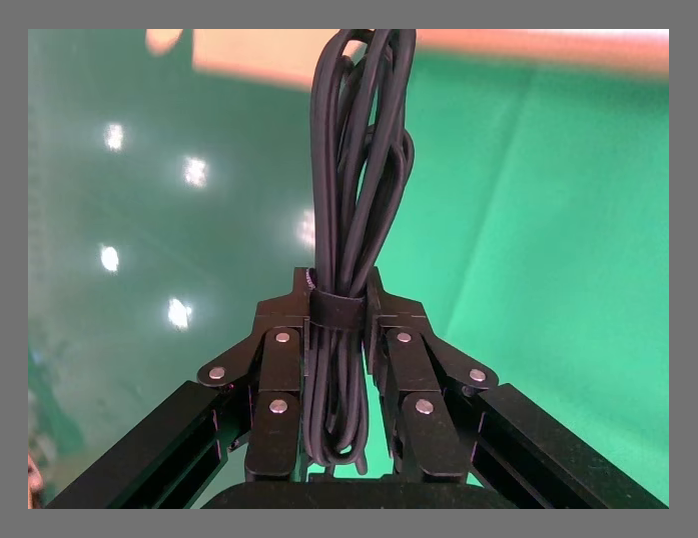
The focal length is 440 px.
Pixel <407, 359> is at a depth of 11.3 cm.
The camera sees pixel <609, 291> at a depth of 26.6 cm.
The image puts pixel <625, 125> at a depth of 24.9 cm.
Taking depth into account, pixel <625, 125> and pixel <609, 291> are 9.3 cm apart.
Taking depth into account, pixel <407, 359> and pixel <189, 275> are 41.4 cm apart.
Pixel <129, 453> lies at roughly 8.0 cm from the camera.
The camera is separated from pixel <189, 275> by 47.9 cm.
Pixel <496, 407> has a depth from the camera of 10.0 cm.
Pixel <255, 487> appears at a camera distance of 6.8 cm.
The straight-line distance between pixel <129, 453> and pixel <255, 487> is 2.9 cm.
